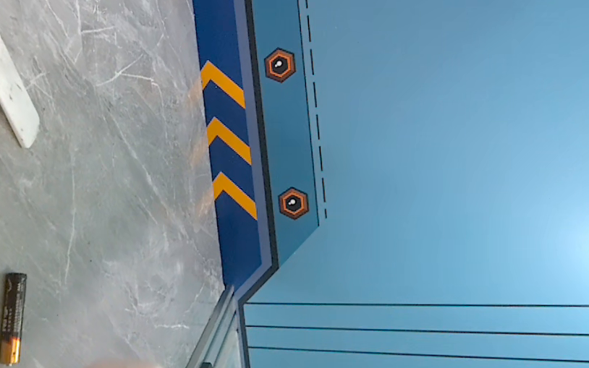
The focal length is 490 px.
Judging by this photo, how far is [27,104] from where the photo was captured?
24.5 centimetres

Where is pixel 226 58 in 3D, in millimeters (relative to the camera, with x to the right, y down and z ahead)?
(-107, -181, 755)

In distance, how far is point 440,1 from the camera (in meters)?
0.740

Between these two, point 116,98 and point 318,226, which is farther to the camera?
point 318,226

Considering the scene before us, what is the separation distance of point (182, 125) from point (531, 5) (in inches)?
17.99

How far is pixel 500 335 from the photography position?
2.667ft

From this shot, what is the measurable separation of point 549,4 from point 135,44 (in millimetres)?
535

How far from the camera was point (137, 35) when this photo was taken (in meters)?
0.449

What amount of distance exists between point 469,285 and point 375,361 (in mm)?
169

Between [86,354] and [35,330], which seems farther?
[86,354]

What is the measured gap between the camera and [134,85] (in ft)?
1.408

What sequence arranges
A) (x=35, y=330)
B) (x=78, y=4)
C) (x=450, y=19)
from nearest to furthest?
1. (x=35, y=330)
2. (x=78, y=4)
3. (x=450, y=19)

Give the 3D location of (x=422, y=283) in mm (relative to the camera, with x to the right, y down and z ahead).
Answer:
(166, 133, 806)

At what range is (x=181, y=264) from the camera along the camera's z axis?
539 mm

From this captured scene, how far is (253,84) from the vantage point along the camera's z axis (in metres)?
0.762

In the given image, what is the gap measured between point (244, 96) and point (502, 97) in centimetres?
32.8

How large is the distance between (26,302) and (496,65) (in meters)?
0.672

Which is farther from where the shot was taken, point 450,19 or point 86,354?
point 450,19

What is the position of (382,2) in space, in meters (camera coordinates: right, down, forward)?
(0.106, -0.232, 0.741)

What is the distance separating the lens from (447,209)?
0.785 metres

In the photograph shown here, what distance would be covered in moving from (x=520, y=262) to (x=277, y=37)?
43.4 centimetres

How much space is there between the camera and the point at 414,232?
79.3cm

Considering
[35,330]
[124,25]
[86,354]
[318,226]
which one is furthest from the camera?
[318,226]
